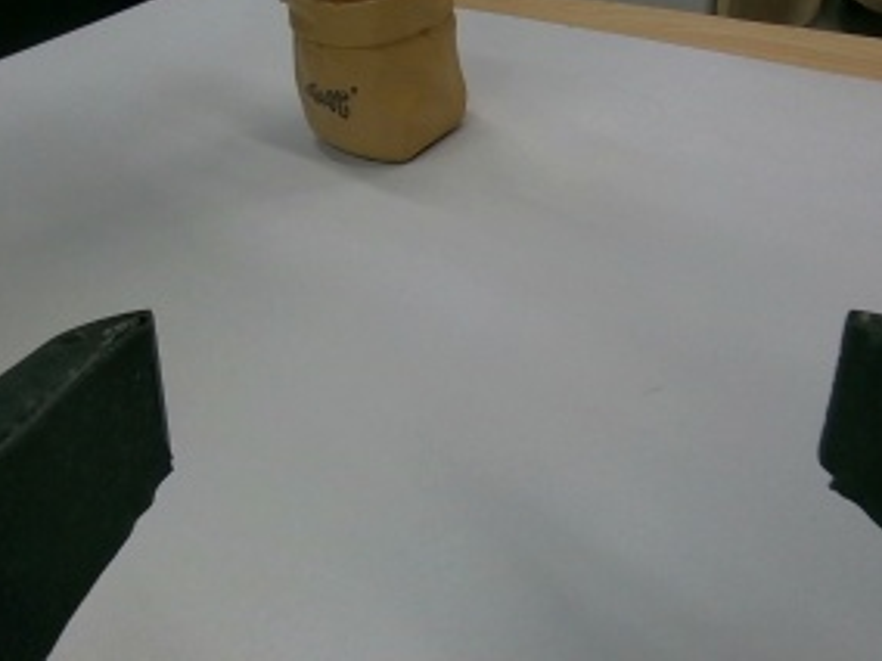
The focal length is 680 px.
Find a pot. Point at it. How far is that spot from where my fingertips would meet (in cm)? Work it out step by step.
Where the fingertips would meet: pixel (483, 340), depth ≈ 11.2 cm
Pot: pixel (380, 57), depth ≈ 28.9 cm
Forward = object depth − fingertip depth = 28.9 − 11.2 = 17.7 cm
Right of the fingertips ≈ -3.0 cm
Down from the fingertips ≈ -10.8 cm
Distance = √(forward² + right² + down²) = √(17.7² + (-3.0)² + (-10.8)²) = 21.0 cm
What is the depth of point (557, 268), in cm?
24.8
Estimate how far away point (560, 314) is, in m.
0.229
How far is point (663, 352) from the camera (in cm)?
20.9
